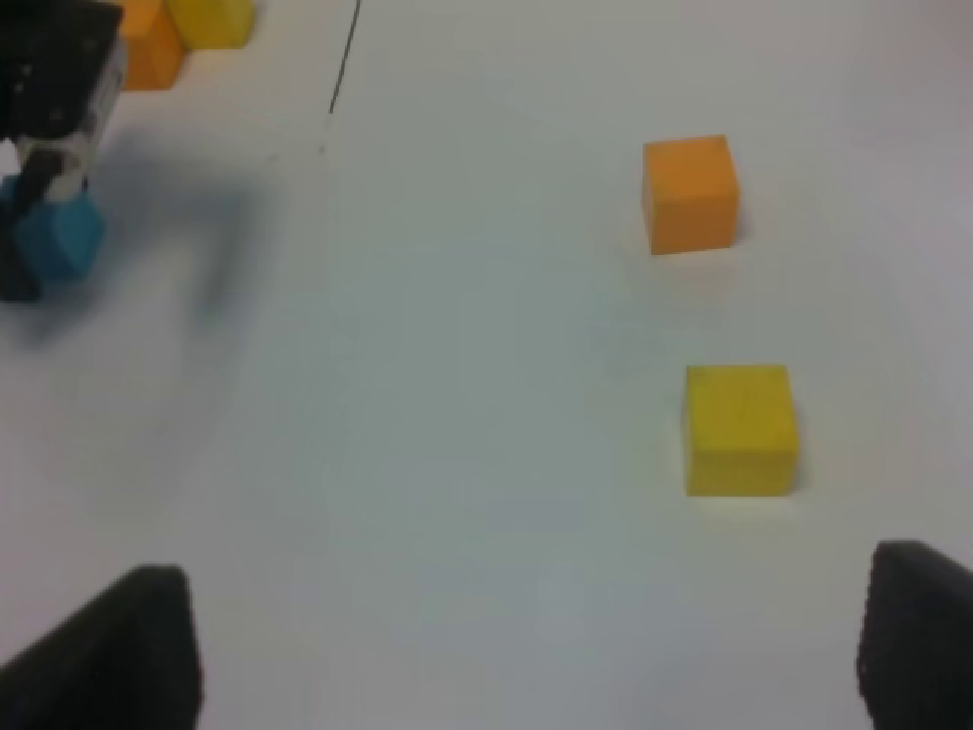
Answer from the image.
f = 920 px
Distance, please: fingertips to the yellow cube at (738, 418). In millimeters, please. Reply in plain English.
About 242 millimetres straight-line.
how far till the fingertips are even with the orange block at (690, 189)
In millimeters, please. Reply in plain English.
Approximately 317 millimetres.
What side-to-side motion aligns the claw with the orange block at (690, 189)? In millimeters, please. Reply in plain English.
Just about 98 millimetres right.
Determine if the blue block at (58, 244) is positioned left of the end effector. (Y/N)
Y
